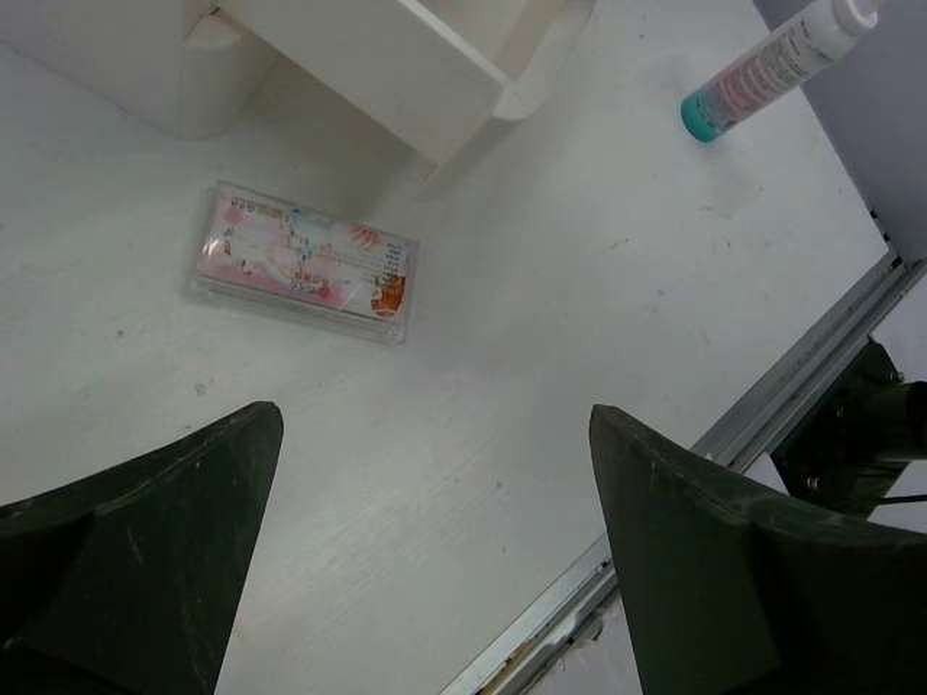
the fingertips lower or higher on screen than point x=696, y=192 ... Lower
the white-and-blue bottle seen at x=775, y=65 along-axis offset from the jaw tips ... 349mm
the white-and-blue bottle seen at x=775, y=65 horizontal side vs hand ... Right
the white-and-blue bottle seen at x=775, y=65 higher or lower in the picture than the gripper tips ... Higher
